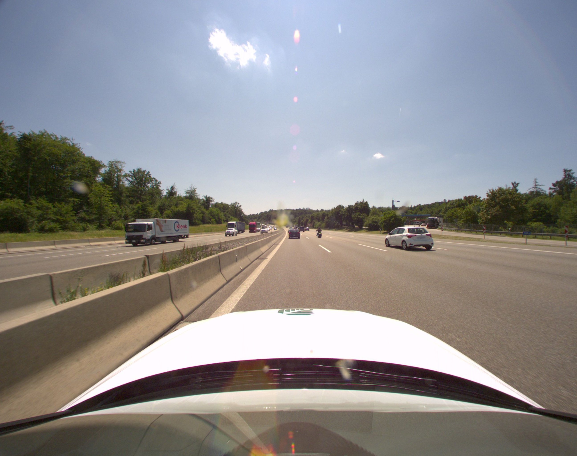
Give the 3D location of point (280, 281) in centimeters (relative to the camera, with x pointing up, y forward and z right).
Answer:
(-157, 628, -35)

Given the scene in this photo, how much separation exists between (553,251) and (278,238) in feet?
77.8

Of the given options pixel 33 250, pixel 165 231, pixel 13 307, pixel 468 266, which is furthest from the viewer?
pixel 165 231

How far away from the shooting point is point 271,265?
9.15 m

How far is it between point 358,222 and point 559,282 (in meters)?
71.5

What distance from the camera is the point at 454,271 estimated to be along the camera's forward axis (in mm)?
7152

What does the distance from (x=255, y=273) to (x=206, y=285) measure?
2.61 meters

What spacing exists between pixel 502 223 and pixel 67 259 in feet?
201

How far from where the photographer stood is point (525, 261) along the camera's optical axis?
28.2ft

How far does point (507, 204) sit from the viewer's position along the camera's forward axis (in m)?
40.5

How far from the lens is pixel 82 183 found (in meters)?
67.8

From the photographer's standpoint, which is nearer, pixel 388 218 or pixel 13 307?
pixel 13 307

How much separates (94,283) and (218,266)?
8.25ft

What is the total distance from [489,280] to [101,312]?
820 centimetres

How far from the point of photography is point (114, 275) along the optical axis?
488 centimetres

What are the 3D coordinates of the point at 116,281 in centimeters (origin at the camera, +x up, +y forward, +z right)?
(-120, 480, -392)

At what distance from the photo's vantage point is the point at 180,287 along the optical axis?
399 centimetres

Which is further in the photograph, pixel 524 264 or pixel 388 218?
pixel 388 218

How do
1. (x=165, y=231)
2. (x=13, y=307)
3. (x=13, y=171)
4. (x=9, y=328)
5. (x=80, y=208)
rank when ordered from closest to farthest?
(x=9, y=328)
(x=13, y=307)
(x=165, y=231)
(x=13, y=171)
(x=80, y=208)

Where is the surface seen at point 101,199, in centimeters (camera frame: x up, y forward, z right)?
(654, 5246, -4633)

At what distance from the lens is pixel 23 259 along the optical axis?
1348 cm

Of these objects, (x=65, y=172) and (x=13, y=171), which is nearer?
(x=13, y=171)

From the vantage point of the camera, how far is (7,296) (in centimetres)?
310
